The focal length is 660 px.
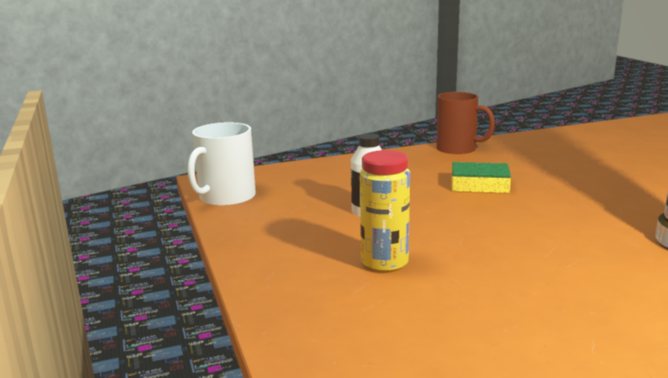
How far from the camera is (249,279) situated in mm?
810

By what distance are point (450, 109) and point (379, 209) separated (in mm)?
502

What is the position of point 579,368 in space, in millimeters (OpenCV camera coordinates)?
(233, 171, 627)

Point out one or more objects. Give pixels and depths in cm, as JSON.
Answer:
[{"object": "sponge", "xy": [480, 177], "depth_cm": 105.4}, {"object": "jar", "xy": [384, 210], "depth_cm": 78.3}, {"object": "mug", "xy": [460, 123], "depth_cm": 123.1}]

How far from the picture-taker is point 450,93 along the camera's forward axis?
1283 millimetres

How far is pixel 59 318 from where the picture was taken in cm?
87.7

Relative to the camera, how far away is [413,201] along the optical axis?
1.033 meters

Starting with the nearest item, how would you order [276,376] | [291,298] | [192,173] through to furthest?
[276,376] → [291,298] → [192,173]

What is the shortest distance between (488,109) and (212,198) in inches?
21.12

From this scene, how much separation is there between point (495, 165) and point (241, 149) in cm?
41.4

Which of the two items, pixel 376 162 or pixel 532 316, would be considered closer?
pixel 532 316

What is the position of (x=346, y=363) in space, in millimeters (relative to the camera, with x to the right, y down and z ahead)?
(13, 170, 645)

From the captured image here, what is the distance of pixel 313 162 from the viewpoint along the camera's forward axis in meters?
1.227

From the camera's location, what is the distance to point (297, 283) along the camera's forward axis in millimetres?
798

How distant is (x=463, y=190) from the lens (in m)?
1.065

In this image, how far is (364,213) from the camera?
0.800m

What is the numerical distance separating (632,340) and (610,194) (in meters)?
0.420
